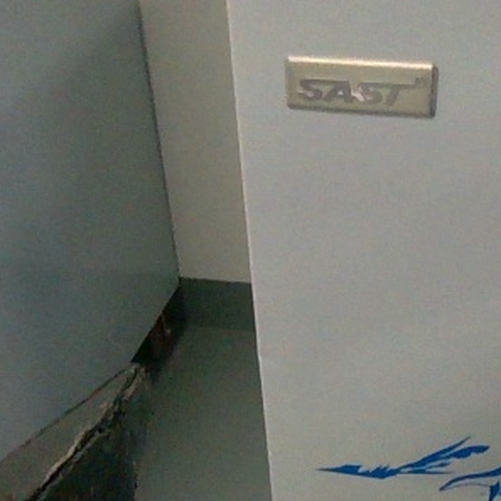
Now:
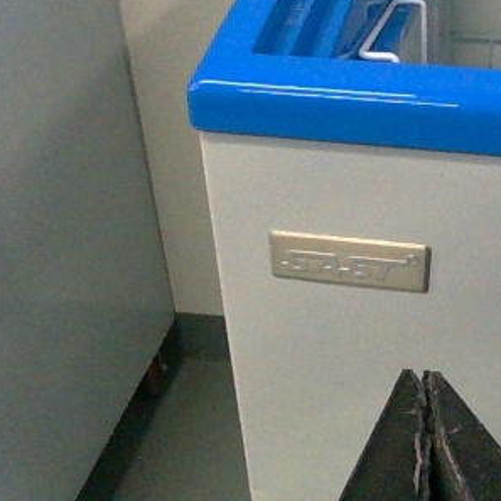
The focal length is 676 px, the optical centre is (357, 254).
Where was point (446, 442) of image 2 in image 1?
on the gripper
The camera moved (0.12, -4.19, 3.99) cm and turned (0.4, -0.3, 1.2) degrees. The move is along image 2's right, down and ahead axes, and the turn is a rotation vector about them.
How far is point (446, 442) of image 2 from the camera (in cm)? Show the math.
Same point in image 1: it moves with the camera, so can't triangulate
Depth by eye ≈ 8.1 cm
